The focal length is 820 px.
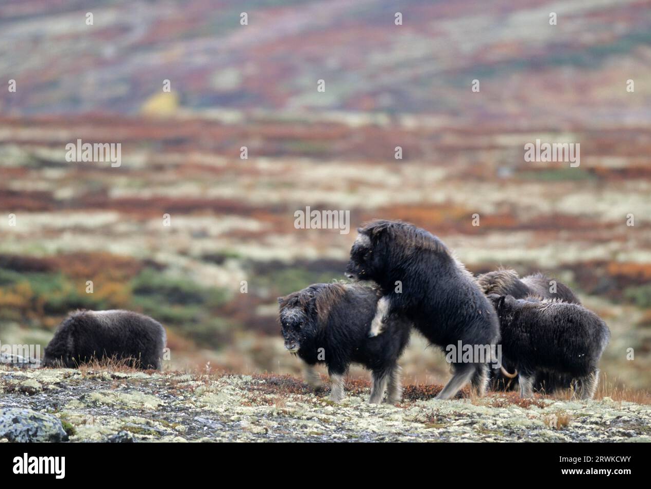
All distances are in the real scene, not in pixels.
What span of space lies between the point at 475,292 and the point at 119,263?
2431 cm

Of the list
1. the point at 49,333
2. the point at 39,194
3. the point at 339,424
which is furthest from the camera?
the point at 39,194

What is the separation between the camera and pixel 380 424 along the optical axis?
35.7 ft

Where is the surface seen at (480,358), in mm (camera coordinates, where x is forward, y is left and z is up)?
(12925, -2439, -1784)

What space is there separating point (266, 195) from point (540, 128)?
94.8 ft

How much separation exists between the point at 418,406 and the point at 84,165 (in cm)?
4349

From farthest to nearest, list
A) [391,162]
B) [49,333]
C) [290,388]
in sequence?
[391,162] → [49,333] → [290,388]

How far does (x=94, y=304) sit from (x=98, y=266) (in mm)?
4105

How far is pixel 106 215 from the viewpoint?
139 feet

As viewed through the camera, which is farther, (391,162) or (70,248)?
(391,162)

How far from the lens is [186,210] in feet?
146

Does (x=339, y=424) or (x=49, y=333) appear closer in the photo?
(x=339, y=424)

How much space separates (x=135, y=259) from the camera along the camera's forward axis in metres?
35.0

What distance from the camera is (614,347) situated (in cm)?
2703

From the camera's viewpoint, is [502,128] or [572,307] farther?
[502,128]

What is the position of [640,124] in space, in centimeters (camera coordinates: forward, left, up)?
(7168, -2742, 1047)

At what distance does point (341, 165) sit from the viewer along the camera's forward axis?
55.0 m

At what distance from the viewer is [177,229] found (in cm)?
4034

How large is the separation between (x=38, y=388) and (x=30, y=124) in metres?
52.7

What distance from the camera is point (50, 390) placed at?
38.0 ft

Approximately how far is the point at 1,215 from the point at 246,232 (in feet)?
39.9

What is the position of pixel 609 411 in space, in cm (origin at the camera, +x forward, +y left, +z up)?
(1173, -405, -237)

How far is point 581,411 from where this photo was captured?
1168 cm
